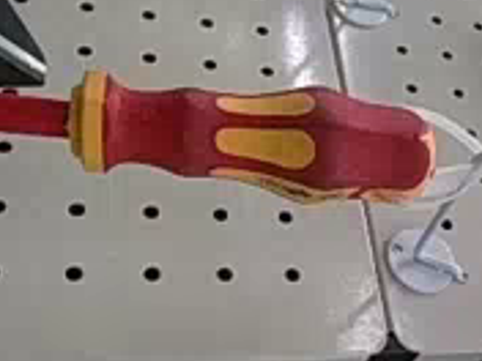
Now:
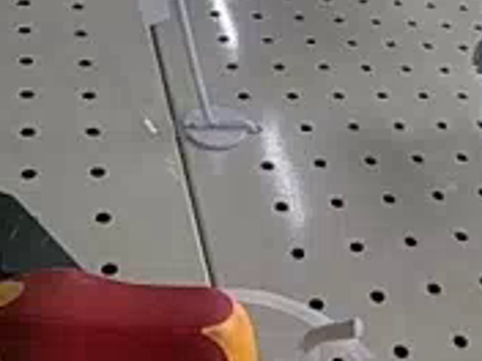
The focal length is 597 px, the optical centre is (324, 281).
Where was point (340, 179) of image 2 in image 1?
[463, 72]
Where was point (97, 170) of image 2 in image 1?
[261, 29]
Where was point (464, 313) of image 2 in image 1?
out of view
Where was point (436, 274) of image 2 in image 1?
out of view
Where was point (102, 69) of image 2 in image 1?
out of view
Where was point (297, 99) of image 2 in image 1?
out of view
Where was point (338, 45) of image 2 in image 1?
out of view
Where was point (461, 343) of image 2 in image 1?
out of view
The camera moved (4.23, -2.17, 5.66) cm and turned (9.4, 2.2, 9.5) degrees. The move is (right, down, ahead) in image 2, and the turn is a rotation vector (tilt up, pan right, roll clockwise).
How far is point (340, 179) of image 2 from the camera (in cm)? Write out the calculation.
Match in image 1: (463, 72)
Lens distortion: small
Corrected for the turn = (463, 72) rotated by (-9.4, -2.2, -9.5) degrees = (407, 161)
Parallax in x = 407 - 340 = 67 px
Pixels from centre = 407 - 324 = 83 px
Depth = (focal length × move right - pixels from centre × move ahead) / parallax = (597 × 4.23 - 83 × 5.66) / 67 = (2525.31 - 469.78) / 67 = 2055.53 / 67 = 30.7 cm
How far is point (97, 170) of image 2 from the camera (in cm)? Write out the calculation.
Match in image 1: (261, 29)
Lens distortion: small
Corrected for the turn = (261, 29) rotated by (-9.4, -2.2, -9.5) degrees = (211, 151)
Parallax in x = 211 - 97 = 114 px
Pixels from centre = 211 - 324 = -113 px
Depth = (focal length × move right - pixels from centre × move ahead) / parallax = (597 × 4.23 - (-113) × 5.66) / 114 = (2525.31 - (-639.58)) / 114 = 3164.89 / 114 = 27.8 cm
